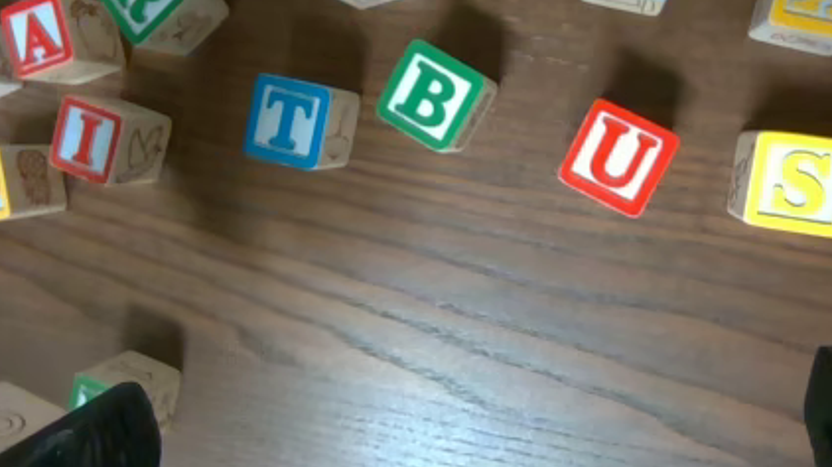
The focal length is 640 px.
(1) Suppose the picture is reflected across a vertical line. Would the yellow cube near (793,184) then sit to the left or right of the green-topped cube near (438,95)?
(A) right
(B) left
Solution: (B) left
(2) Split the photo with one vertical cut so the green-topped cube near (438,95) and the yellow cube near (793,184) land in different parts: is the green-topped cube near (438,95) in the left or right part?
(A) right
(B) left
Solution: (B) left
